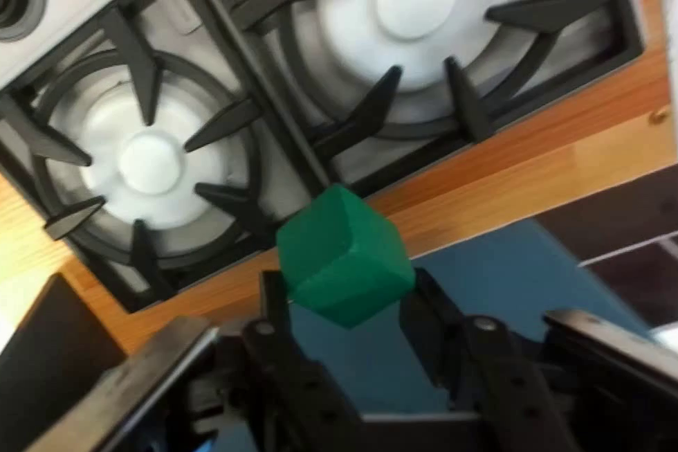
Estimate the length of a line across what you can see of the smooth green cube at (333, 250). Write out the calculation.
Actual span ≈ 4.0 cm
Edge pixels: (301, 211), (381, 309)
Span in pixels = √((381 - 301)² + (309 - 211)²) = 127 px
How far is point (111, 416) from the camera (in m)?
0.093
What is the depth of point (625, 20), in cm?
19.8
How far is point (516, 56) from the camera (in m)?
0.209
